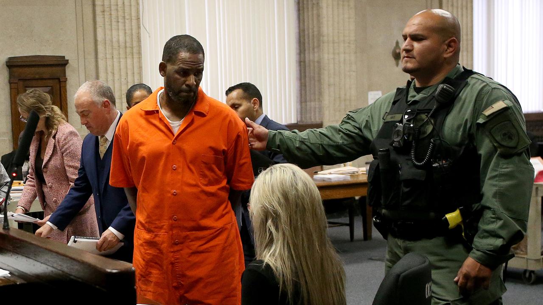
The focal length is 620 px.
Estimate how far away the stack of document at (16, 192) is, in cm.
519.5
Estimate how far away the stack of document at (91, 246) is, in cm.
285.2
